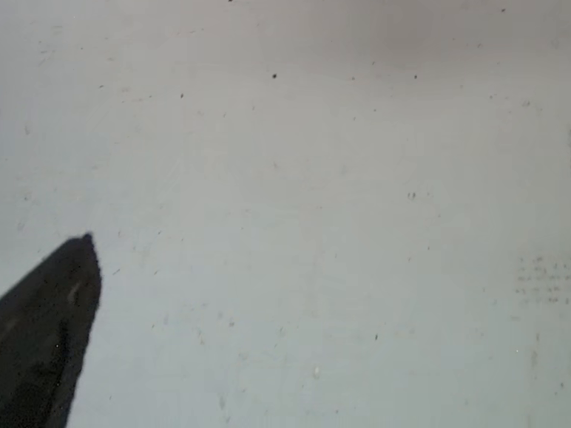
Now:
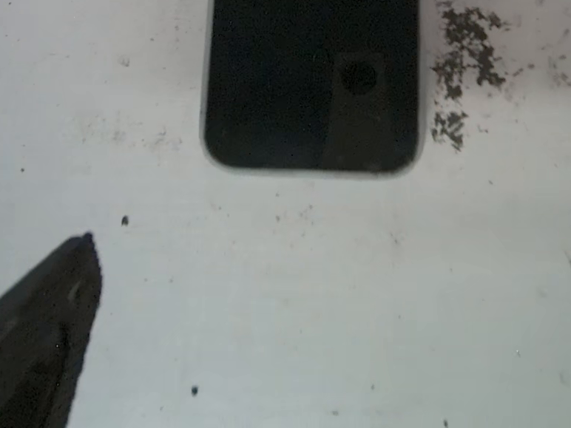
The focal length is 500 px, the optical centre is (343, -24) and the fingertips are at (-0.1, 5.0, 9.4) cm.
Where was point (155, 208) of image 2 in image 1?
out of view
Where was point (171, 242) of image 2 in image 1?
[257, 6]
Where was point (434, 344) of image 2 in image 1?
[406, 37]
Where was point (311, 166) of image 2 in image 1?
out of view
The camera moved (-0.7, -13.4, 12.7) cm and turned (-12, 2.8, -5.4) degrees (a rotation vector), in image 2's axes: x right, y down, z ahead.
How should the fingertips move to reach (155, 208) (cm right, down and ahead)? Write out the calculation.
Match in image 1: out of view, so can't triangulate
Depth by eye ≈ 16.8 cm
Right of the camera ≈ -6.3 cm
Down from the camera ≈ 7.3 cm
From the fingertips = (right, down, depth) - fingertips = (-6.3, 7.3, 16.8) - (-0.1, 5.0, 9.4) = (-6.2, 2.3, 7.4) cm
Is that point where the fingertips would close? no
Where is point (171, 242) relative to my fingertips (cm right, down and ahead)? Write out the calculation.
Match in image 1: (257, 6)
Lens distortion: small
Corrected for the turn = (257, 6) rotated by (12, -2.8, 5.4) degrees = (233, -109)
Disparity in y = -109 - 242 = -351 px
Pixels from centre = -109 - (-24) = -85 px
Depth = (focal length * move down - pixels from centre * move ahead) / disparity = (500 * (-13.4) - (-85) * 12.7) / (-351) = (-6700 - (-1079.5)) / (-351) = -5620.5 / (-351) = 16.0 cm
Right of the camera ≈ -5.5 cm
Down from the camera ≈ 8.0 cm
From the fingertips = (right, down, depth) - fingertips = (-5.5, 8.0, 16.0) - (-0.1, 5.0, 9.4) = (-5.4, 3.0, 6.6) cm
Is that point where the fingertips would close? no
